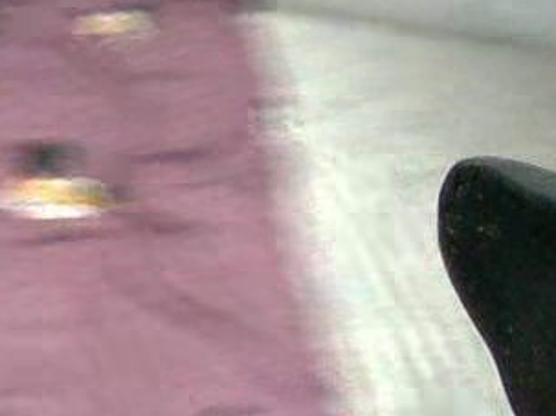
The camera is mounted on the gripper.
Q: So how far is pixel column 149, row 363 from pixel column 479, row 228, in cm?
A: Roughly 51 cm.
Q: From where this photo was taken, how far away is pixel column 149, row 363, in cm?
A: Around 58 cm.
Q: How far is pixel column 88, row 48 located from pixel column 8, row 314, in cm?
A: ~50 cm
Q: What's the distance to pixel column 107, row 387 from the camera position, in cm?
A: It's roughly 55 cm from the lens.
